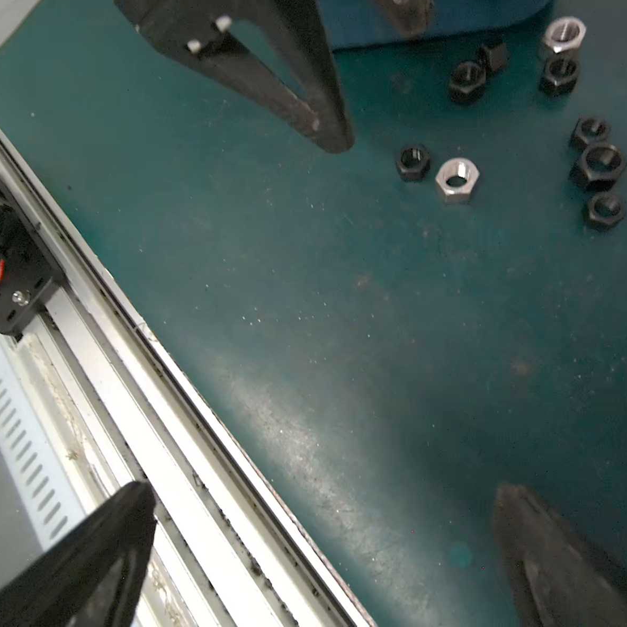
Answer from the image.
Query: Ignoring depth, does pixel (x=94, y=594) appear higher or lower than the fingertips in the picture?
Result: Lower.
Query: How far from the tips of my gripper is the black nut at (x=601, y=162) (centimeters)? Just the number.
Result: 24.9
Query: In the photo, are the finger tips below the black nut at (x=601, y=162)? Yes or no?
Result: Yes.
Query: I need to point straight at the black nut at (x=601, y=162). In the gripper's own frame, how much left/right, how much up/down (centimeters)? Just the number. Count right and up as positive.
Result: 17.2, 6.2
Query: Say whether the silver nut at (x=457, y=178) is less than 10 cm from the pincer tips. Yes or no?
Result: No.
